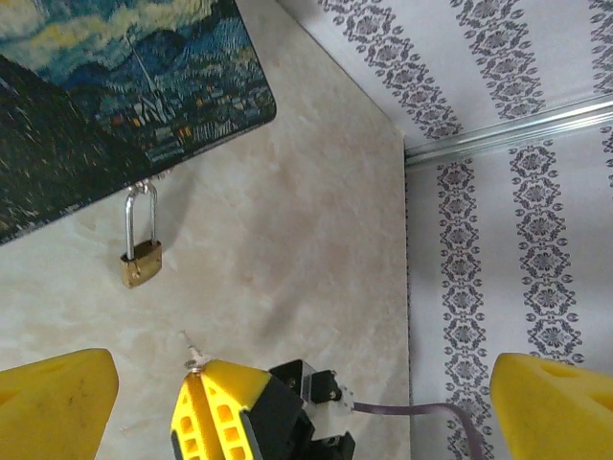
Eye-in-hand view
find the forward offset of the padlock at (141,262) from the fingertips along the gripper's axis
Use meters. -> approx. 0.151 m
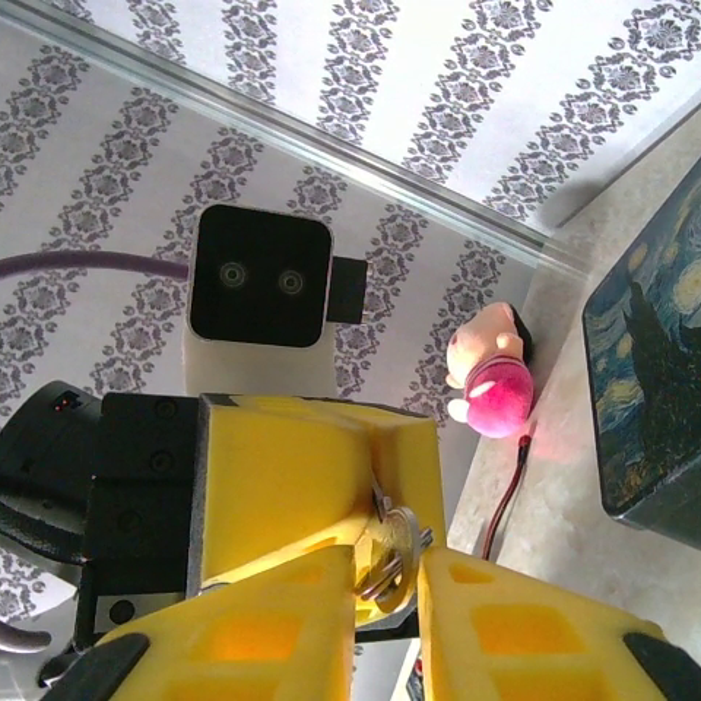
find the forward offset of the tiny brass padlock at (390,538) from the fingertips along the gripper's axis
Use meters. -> approx. 0.005 m
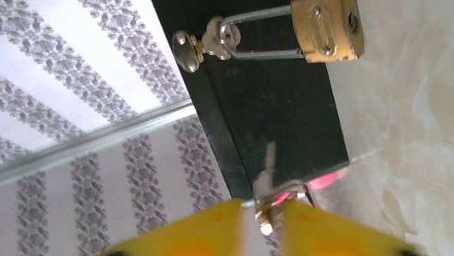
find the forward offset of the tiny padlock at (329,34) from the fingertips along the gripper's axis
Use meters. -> approx. 0.066 m
